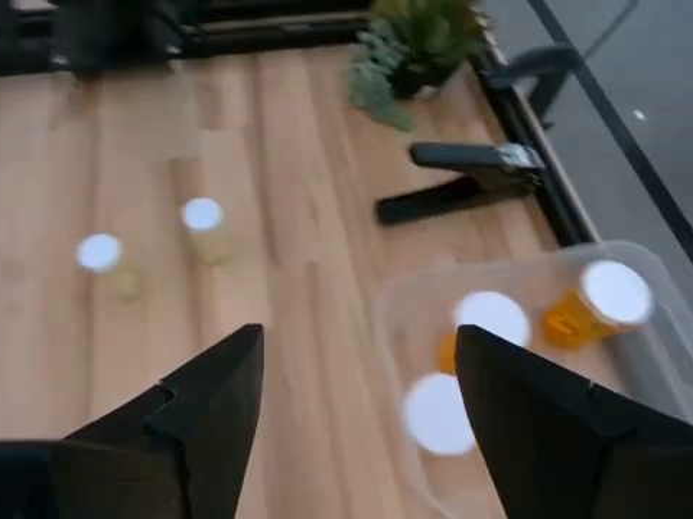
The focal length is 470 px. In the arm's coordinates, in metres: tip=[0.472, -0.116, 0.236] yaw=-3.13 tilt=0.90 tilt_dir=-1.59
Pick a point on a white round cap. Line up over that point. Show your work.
White round cap: pixel (438, 427)
Where the gripper would land: (326, 470)
Error right in the picture ≈ 0.060 m
Error up in the picture ≈ 0.015 m
Picture right, in the arm's axes = (cos(yaw), sin(yaw)) = (cos(-3.13), sin(-3.13)) = (-1.000, -0.012)
Picture up, in the arm's axes = (-sin(yaw), cos(yaw)) = (0.012, -1.000)
Move = error right × picture right + error up × picture up = 0.060 × (-1.000, -0.012) + 0.015 × (0.012, -1.000) = (-0.060, -0.016) m
Goal = tip + move = (0.472, -0.116) + (-0.060, -0.016) = (0.412, -0.132) m
Length of the move = √((-0.060)² + (-0.016)²) = 0.062 m
Lined up before the move (within 0.02 m)? 0.062 ≥ 0.02, so no
